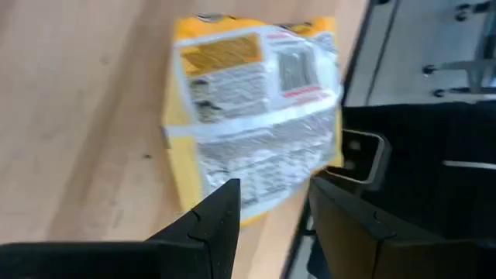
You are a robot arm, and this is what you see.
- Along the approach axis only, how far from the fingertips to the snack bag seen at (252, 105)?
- 0.029 m along the approach axis.
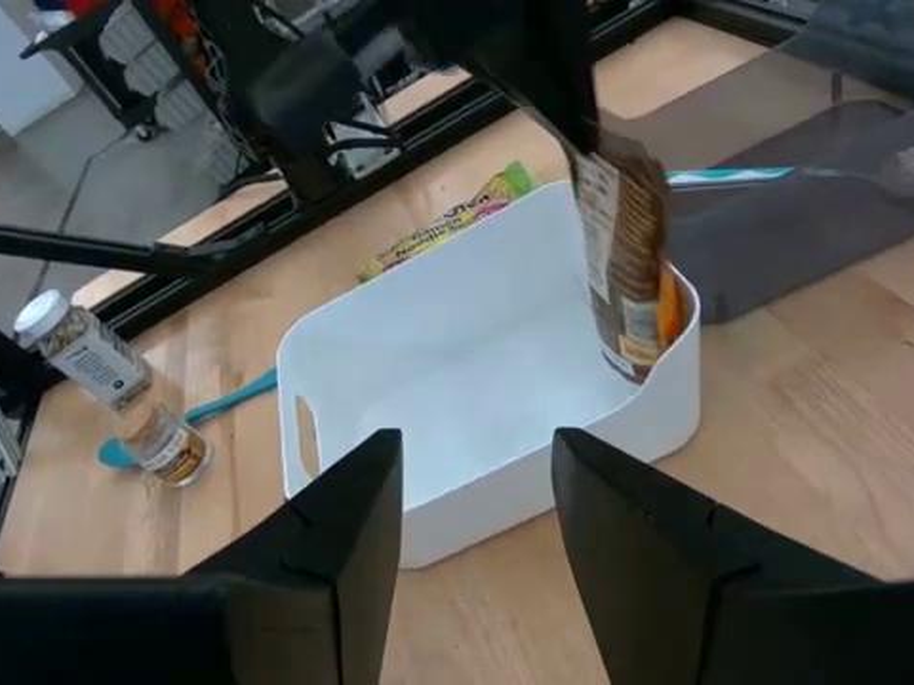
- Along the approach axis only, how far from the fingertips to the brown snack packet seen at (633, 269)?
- 0.136 m along the approach axis.
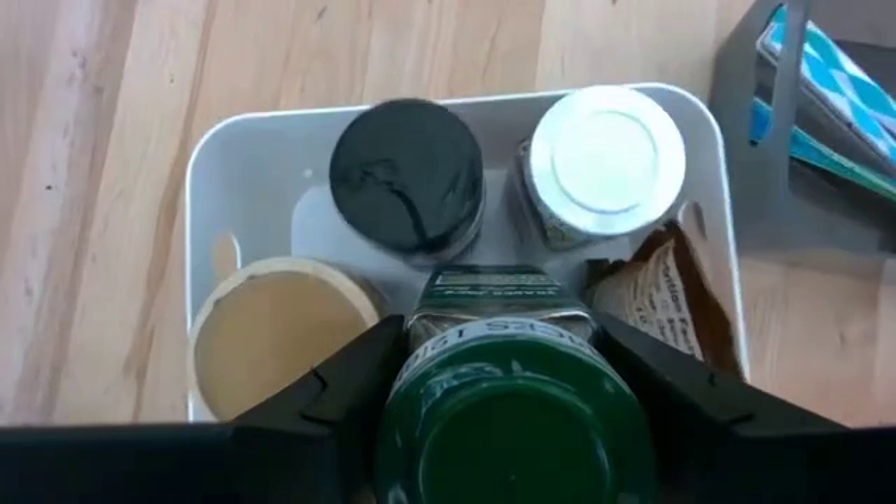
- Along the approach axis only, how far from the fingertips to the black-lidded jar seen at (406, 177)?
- 0.031 m along the approach axis.
